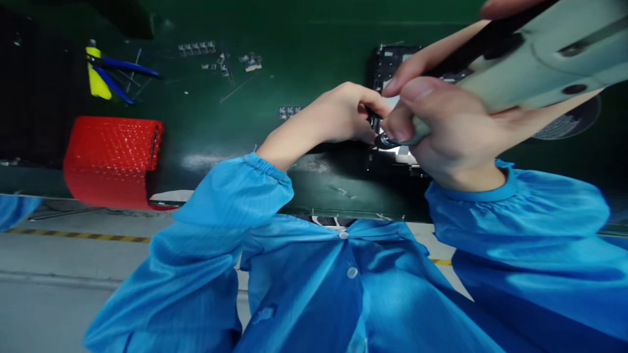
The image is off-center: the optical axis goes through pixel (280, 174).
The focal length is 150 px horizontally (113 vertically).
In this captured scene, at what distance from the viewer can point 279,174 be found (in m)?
0.156

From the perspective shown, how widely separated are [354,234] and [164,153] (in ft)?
1.381

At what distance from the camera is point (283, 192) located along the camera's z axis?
176 millimetres

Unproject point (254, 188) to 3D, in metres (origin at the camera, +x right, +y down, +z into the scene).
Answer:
(-0.025, 0.018, 0.146)

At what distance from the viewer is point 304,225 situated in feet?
1.192

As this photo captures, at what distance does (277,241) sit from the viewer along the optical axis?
14.47 inches

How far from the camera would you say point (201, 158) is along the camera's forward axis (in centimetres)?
24.3

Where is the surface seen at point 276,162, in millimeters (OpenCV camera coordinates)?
(-5, -16, 155)

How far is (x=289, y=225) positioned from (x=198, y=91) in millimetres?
391

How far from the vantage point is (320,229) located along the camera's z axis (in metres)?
0.354

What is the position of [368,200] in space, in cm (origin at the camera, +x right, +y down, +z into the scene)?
(13.1, 5.2, 23.0)

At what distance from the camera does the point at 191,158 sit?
0.798ft

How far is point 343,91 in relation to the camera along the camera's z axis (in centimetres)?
15.6

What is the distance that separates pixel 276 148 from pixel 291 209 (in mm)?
134

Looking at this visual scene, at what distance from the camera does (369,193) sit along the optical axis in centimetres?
22.8
